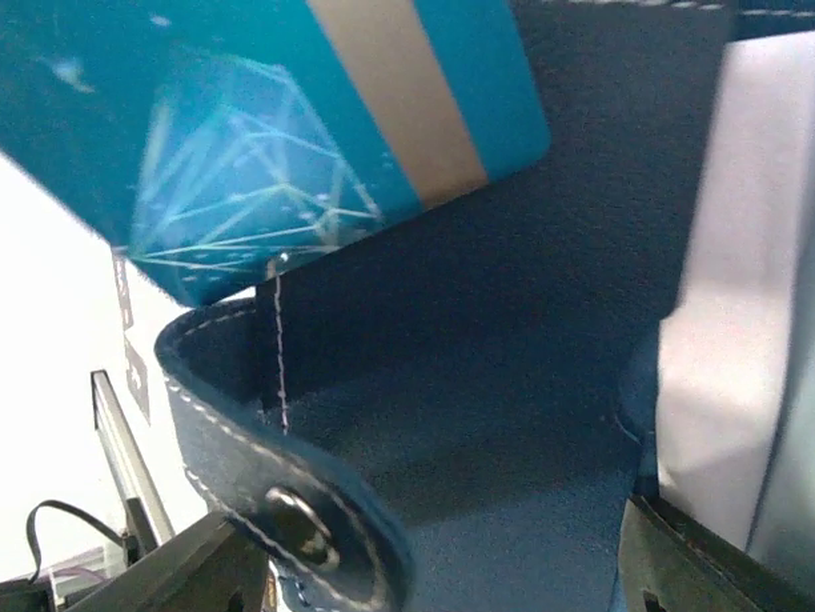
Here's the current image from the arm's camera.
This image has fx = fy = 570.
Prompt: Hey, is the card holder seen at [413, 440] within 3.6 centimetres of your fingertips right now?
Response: Yes

